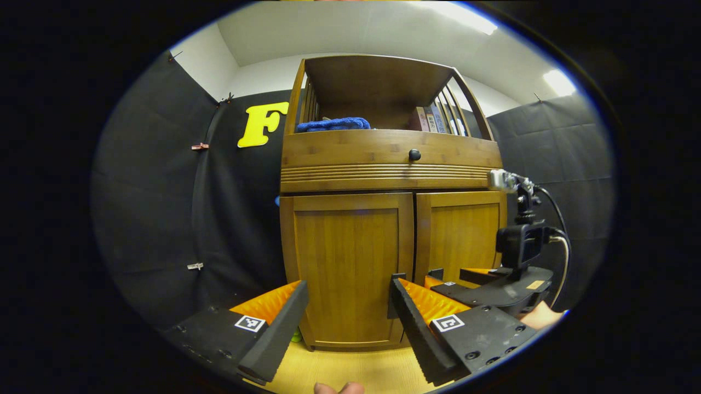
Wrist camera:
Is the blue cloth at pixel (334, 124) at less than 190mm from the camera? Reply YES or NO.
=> NO.
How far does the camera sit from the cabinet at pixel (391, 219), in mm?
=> I'd estimate 353mm.
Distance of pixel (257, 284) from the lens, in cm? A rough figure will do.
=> Pixel (257, 284) sits about 77cm away.
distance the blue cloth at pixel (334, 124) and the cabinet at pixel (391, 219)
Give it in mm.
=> Best guess: 303mm.
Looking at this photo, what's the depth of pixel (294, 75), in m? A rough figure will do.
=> Around 0.91m.
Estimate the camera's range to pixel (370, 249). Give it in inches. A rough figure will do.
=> Its depth is about 14in.
